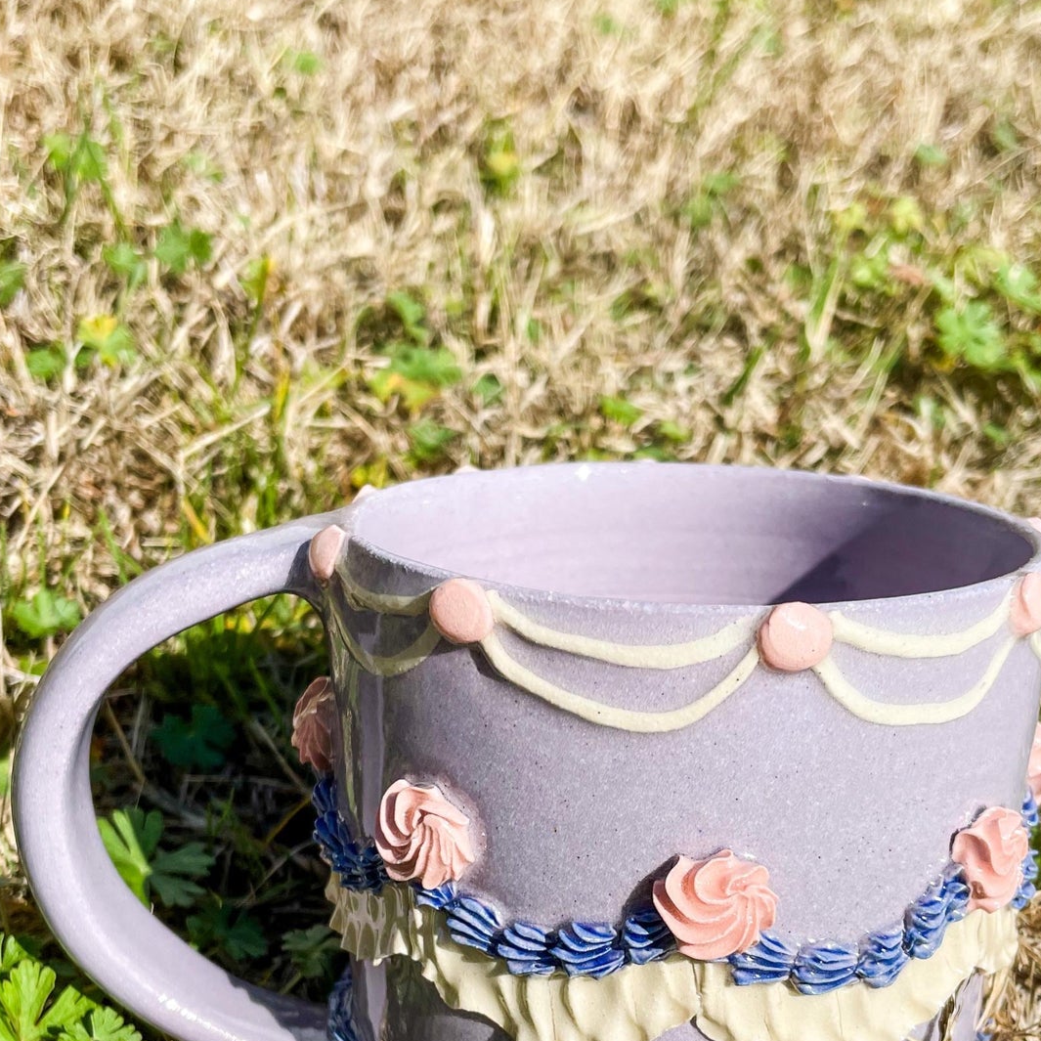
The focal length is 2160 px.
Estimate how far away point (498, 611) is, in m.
0.237
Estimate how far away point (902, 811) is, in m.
0.247
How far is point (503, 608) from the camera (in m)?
0.237
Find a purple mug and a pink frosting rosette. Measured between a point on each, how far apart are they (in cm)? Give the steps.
Purple mug: pixel (624, 845), depth: about 24.2 cm
Pink frosting rosette: pixel (715, 904), depth: about 24.0 cm
Offset across the image: about 1.2 cm
Depth offset = 24.2 - 24.0 = 0.2 cm
Straight-line distance = sqrt(offset across the image^2 + depth offset^2) = sqrt(1.2^2 + 0.2^2) = 1.2 cm
